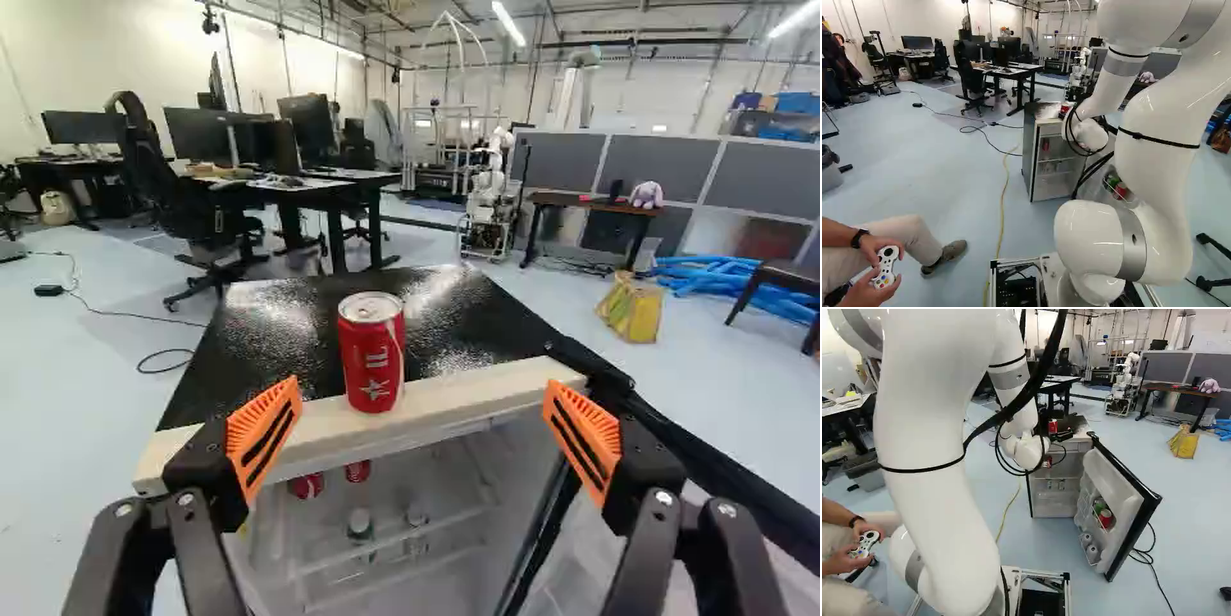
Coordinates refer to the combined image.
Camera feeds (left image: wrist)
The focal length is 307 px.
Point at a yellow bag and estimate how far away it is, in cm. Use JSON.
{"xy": [632, 308], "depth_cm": 188.6}
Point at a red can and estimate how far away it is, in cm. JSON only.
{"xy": [371, 353], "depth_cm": 25.3}
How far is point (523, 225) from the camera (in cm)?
332.2
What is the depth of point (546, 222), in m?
3.266
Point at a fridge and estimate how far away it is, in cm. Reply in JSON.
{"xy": [445, 308], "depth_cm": 48.4}
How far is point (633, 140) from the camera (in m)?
2.722
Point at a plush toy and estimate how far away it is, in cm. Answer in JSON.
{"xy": [645, 195], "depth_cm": 256.0}
